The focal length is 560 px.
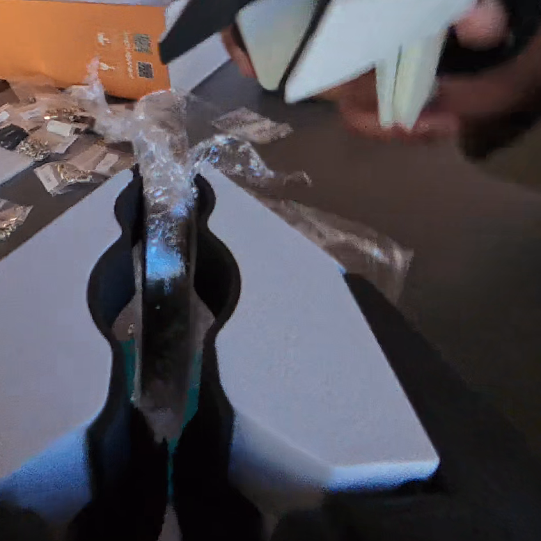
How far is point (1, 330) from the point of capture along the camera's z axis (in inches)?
3.11

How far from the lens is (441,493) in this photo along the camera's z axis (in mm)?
70

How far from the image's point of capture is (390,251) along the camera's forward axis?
34.4cm

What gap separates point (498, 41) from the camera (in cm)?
21.2

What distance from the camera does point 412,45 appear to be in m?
0.167

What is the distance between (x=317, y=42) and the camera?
0.136m

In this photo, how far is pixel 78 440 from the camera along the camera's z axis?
6.7 cm
